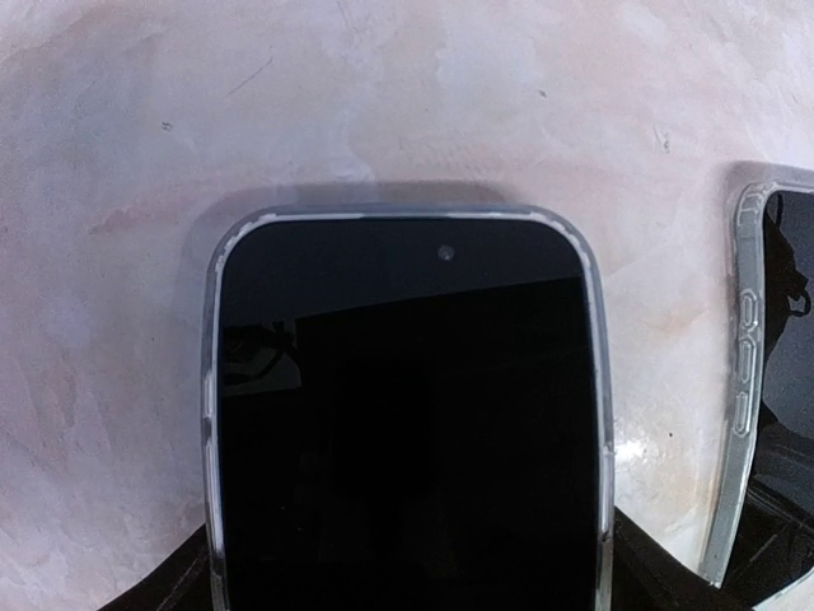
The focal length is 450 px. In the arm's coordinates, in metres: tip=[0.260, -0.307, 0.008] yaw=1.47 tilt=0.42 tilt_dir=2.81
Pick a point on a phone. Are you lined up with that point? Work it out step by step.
Phone: at (408, 448)
Spot straight below the gripper: (413, 529)
Offset right in the picture ≈ -0.002 m
Offset up in the picture ≈ 0.026 m
Picture right, in the arm's axes = (cos(yaw), sin(yaw)) = (cos(1.47), sin(1.47)) = (0.101, 0.995)
Picture up, in the arm's axes = (-sin(yaw), cos(yaw)) = (-0.995, 0.101)
Move = offset right * picture right + offset up * picture up = -0.002 * (0.101, 0.995) + 0.026 * (-0.995, 0.101) = (-0.026, 0.001) m
Target = tip + move = (0.260, -0.307) + (-0.026, 0.001) = (0.234, -0.306) m
Distance to move = sqrt((-0.026)^2 + 0.001^2) = 0.026 m
Lined up (within 0.02 m)? 0.026 >= 0.02, so no
